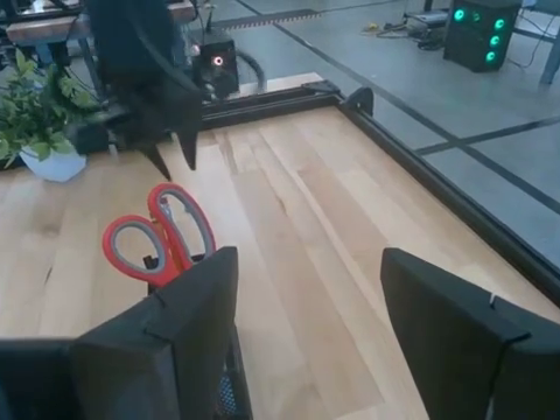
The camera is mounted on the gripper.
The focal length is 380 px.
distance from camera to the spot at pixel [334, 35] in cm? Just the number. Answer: 386.0
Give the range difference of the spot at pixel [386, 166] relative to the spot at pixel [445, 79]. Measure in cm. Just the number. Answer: -225.6
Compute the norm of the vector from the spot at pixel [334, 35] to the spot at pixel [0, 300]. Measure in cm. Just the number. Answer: 402.4
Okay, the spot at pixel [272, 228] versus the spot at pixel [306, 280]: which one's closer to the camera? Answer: spot at pixel [306, 280]
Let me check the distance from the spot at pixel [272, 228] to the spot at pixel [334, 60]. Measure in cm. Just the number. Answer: 318.3
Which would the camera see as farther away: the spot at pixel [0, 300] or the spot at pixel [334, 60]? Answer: spot at pixel [334, 60]
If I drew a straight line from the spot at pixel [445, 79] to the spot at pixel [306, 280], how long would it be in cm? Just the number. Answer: 287.5
